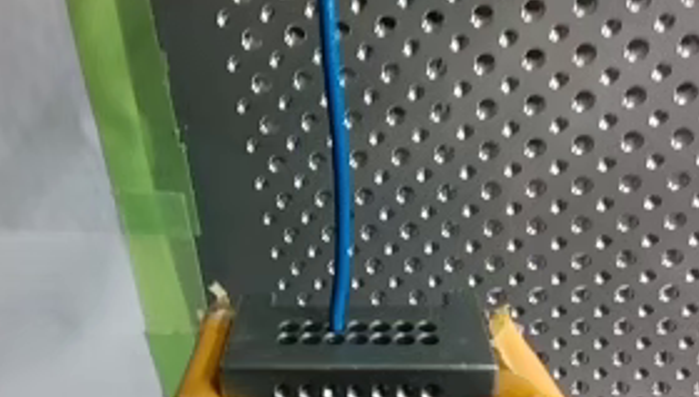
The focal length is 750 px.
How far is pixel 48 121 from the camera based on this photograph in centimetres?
37.7

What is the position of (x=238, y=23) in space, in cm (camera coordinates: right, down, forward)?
(-4.9, -7.6, 33.2)

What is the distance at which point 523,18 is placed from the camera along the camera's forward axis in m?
0.312

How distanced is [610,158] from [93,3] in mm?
240

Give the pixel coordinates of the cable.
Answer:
(340, 141)

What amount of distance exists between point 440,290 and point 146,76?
178mm

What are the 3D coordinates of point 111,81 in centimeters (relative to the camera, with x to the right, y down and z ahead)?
(-11.2, -5.5, 35.6)

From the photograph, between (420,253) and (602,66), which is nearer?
(602,66)

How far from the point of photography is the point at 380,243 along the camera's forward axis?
1.229 feet

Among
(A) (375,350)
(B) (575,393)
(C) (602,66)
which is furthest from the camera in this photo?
(B) (575,393)

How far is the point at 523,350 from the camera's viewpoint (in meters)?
0.123

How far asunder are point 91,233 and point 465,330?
1.073 feet

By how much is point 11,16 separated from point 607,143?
10.91 inches

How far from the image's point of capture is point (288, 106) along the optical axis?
1.143ft

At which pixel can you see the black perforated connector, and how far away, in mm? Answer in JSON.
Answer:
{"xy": [360, 358], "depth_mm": 112}

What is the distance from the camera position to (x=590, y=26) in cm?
30.9

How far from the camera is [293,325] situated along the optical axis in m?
0.121

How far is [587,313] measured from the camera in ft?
1.227
